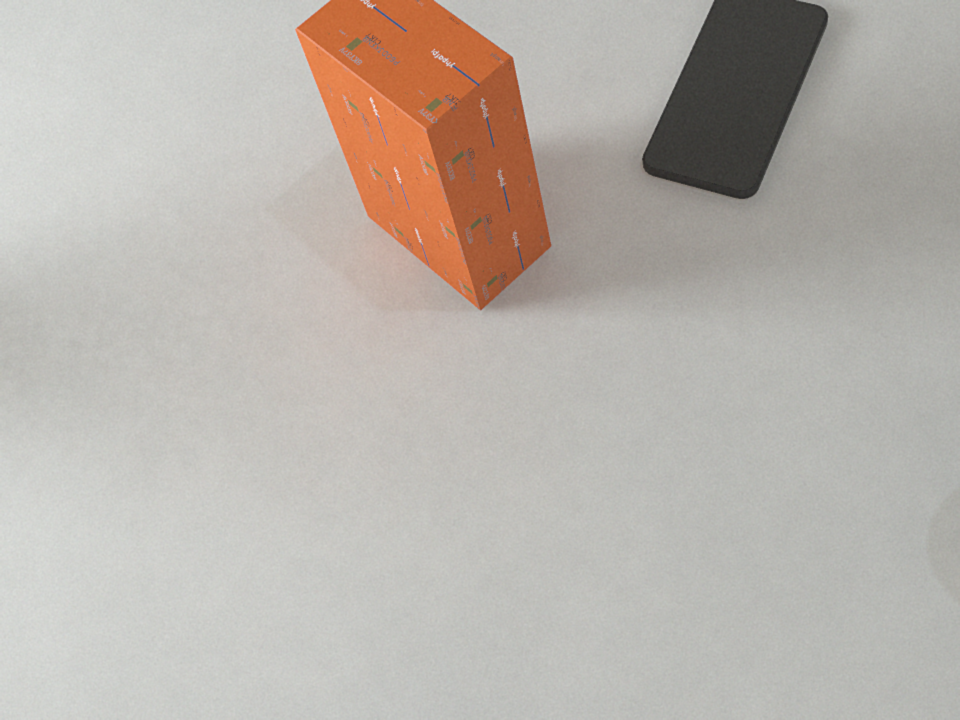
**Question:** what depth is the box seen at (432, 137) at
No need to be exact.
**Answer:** About 76 centimeters

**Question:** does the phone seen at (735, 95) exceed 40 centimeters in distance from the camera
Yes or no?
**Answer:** Yes

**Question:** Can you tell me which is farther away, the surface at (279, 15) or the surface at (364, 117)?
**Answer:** The surface at (279, 15)

